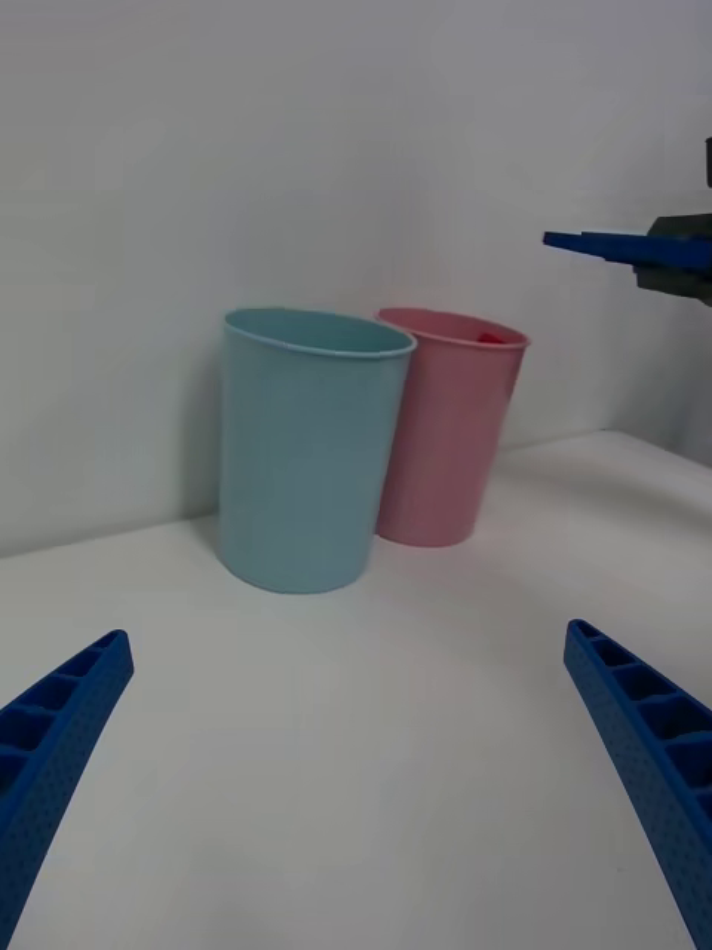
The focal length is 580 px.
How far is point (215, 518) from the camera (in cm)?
61.8
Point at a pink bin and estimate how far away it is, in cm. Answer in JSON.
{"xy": [459, 388], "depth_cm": 53.8}
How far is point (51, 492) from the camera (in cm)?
51.4
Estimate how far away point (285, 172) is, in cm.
53.1
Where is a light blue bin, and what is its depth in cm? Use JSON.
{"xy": [307, 426], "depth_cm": 44.1}
